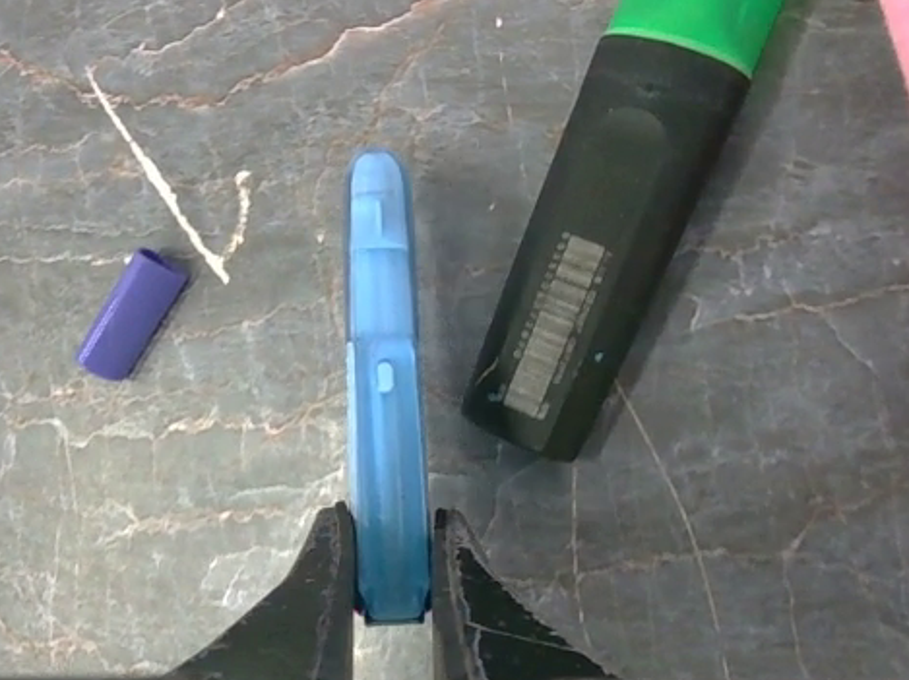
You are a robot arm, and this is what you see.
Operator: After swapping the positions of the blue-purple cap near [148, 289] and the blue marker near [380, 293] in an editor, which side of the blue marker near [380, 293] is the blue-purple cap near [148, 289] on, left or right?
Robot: right
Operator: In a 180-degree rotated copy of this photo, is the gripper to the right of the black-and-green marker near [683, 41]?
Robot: yes
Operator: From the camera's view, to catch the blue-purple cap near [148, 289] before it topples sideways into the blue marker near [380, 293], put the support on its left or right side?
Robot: right
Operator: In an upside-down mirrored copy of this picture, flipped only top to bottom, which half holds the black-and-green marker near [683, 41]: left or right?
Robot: right
